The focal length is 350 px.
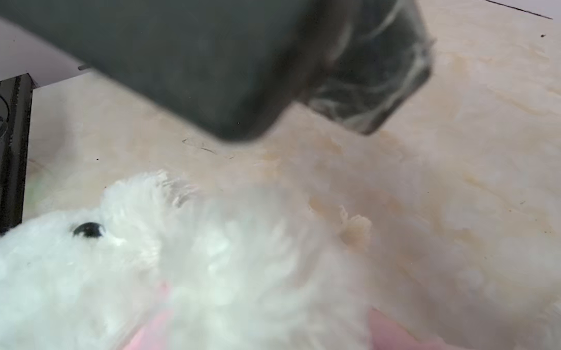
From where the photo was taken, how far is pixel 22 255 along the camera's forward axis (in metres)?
0.108

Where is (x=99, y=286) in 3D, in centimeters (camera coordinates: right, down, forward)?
(-5.4, 3.1, 10.0)

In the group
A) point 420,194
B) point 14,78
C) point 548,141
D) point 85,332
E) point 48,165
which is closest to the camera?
point 85,332

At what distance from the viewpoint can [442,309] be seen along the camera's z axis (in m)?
0.221

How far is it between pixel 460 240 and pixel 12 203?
0.398 metres

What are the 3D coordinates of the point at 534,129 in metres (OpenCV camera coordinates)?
(0.241, -0.040, 0.341)

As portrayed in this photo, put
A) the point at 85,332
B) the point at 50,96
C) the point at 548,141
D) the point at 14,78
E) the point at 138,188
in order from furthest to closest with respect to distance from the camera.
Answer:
the point at 14,78 > the point at 50,96 > the point at 548,141 > the point at 138,188 > the point at 85,332

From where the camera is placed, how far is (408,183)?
303mm

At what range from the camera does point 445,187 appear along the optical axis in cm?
29.7

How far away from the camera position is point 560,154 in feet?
1.028

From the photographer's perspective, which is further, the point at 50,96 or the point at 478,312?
the point at 50,96

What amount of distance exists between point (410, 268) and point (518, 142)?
17.9 centimetres

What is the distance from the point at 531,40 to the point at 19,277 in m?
0.585

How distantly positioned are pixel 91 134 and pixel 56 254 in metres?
0.341

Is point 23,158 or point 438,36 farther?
point 438,36

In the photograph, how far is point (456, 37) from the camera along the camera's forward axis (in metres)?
0.501

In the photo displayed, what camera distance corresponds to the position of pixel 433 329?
0.695 feet

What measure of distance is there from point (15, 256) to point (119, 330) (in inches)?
1.84

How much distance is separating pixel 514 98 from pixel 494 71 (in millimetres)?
58

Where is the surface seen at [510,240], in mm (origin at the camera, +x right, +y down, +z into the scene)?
(164, 44, 254)

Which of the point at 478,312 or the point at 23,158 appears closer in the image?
the point at 478,312

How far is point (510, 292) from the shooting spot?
0.226m

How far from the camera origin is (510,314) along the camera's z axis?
0.706ft
